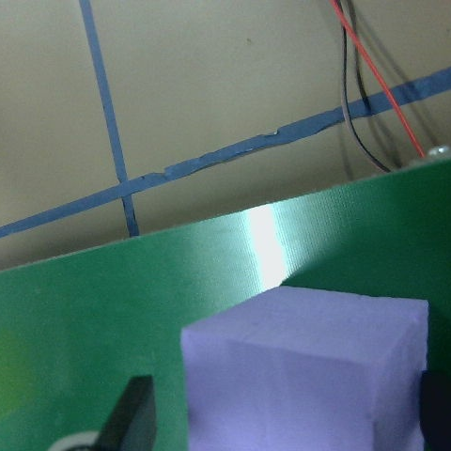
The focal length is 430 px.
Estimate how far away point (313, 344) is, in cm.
12.1
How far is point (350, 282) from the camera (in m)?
0.162
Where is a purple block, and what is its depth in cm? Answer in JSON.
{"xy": [298, 368], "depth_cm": 11.7}
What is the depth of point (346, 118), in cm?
21.9
